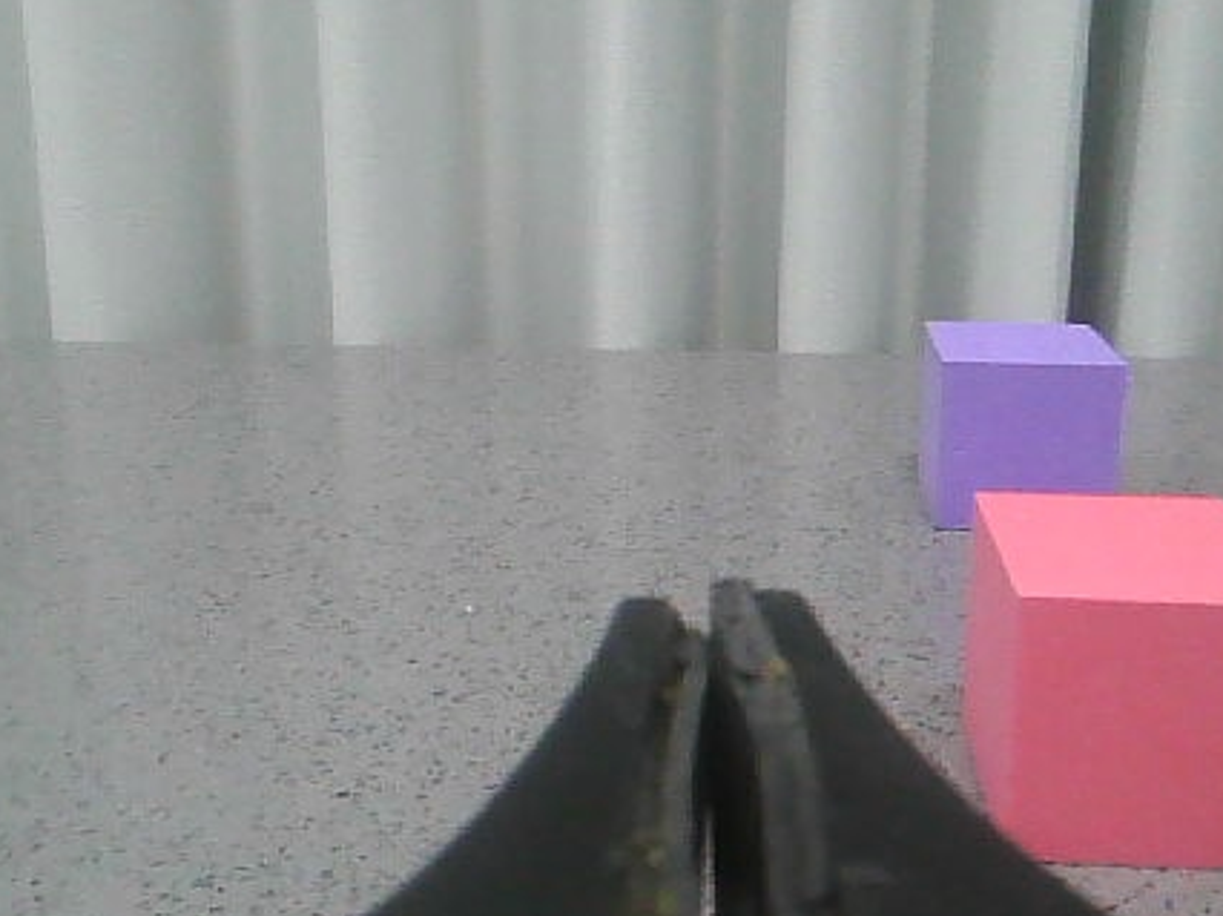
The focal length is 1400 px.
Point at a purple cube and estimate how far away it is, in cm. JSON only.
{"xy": [1023, 400], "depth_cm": 46.7}
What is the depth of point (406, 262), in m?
0.718
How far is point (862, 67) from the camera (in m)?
0.685
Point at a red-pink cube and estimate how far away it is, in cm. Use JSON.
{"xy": [1144, 633], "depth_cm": 27.9}
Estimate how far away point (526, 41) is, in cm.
70.0
